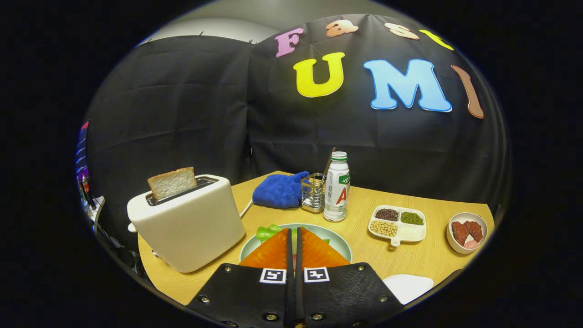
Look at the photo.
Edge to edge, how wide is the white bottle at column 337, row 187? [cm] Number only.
5.9
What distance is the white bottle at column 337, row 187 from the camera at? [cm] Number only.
34.1
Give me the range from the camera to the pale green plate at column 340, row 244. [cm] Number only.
24.9
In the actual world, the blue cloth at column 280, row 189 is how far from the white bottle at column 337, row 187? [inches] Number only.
7.8
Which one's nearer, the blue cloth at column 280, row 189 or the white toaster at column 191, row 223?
white toaster
